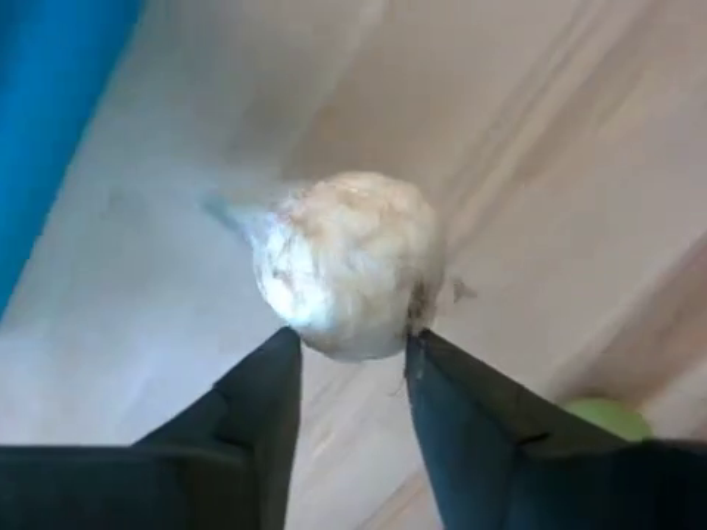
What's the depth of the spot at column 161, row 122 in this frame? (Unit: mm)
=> It's about 145 mm away.
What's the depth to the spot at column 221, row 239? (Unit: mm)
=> Approximately 162 mm.
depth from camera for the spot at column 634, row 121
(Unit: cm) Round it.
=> It's 15 cm away.
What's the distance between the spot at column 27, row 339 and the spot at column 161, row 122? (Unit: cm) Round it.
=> approx 10 cm
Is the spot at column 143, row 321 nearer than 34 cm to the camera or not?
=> yes
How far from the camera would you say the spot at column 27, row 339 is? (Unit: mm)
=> 176 mm from the camera.
